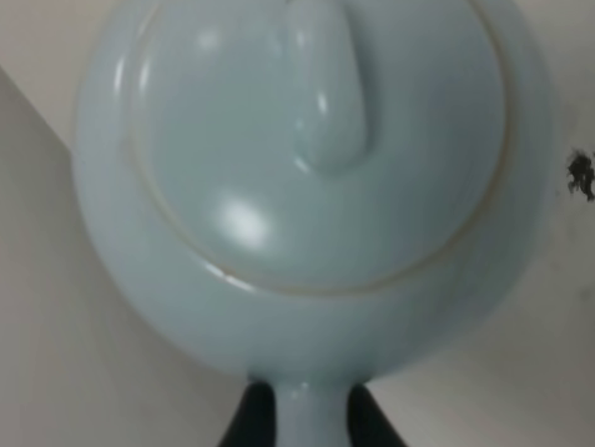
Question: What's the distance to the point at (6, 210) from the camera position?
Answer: Somewhere near 38.8 cm.

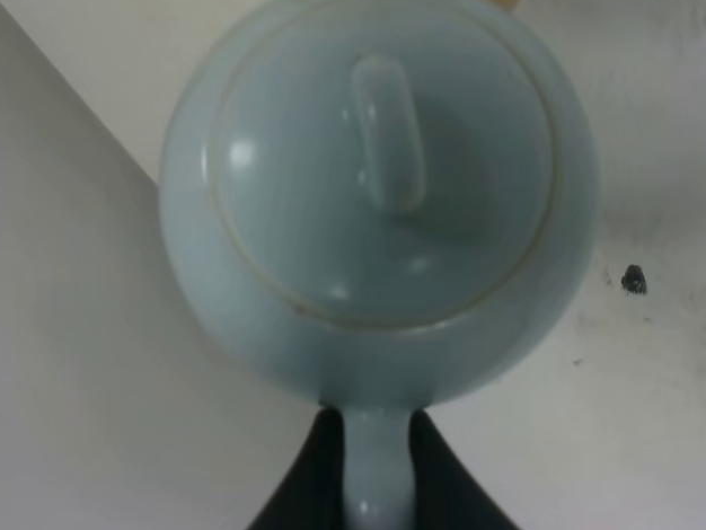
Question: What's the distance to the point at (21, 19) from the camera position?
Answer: Somewhere near 33.2 cm.

